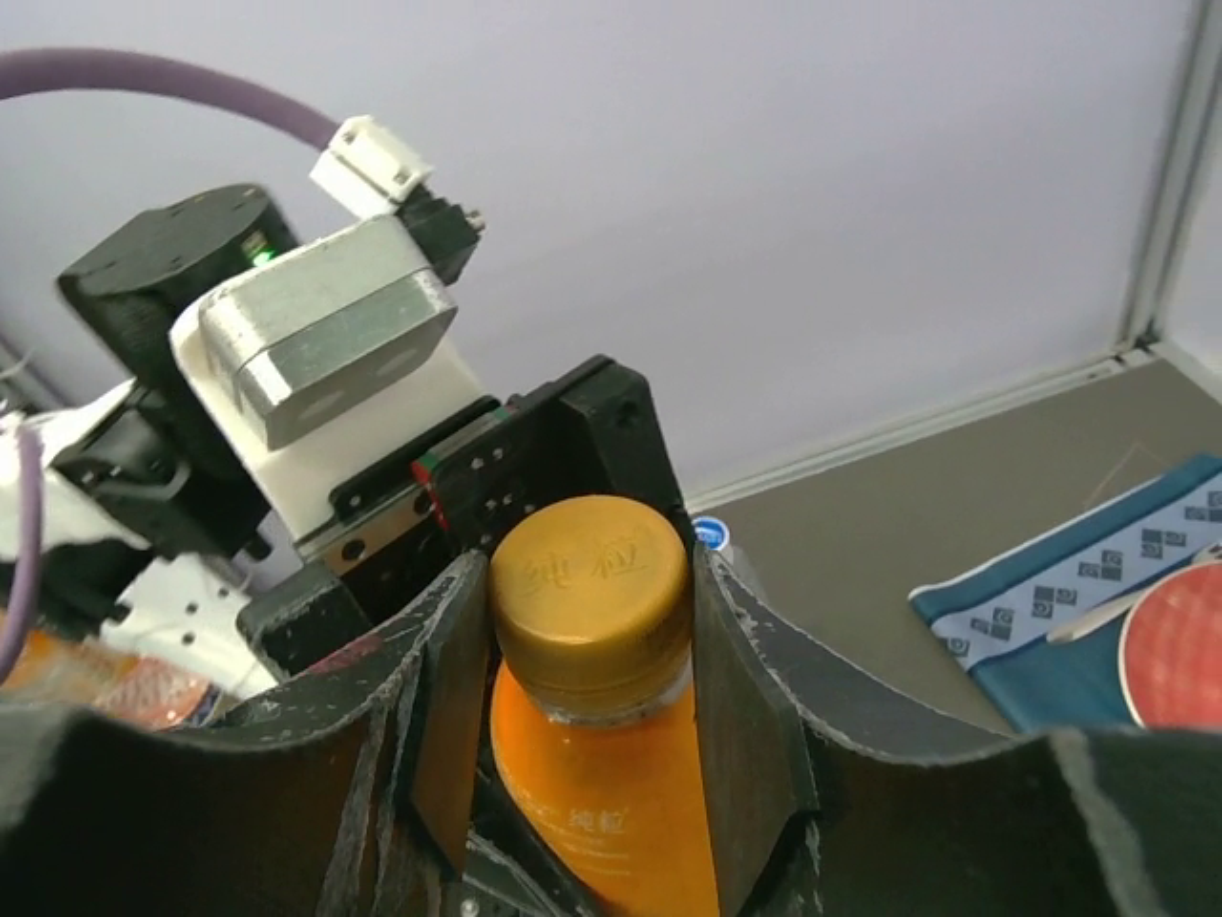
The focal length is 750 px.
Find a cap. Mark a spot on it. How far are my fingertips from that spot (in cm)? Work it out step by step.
Where the fingertips would meet: at (592, 566), depth ≈ 14.9 cm
Cap: at (592, 610), depth ≈ 13.3 cm
Forward = object depth − fingertip depth = 13.3 − 14.9 = -1.6 cm
Right of the fingertips ≈ 0.1 cm
Down from the fingertips ≈ 0.6 cm
Distance = √(forward² + right² + down²) = √((-1.6)² + 0.1² + 0.6²) = 1.7 cm
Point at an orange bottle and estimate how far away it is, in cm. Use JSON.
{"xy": [596, 755], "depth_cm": 14.8}
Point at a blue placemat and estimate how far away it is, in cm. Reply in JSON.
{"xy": [995, 612], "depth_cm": 60.9}
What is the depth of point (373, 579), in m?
0.182
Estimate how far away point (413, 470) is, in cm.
18.3
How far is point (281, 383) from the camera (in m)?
0.129
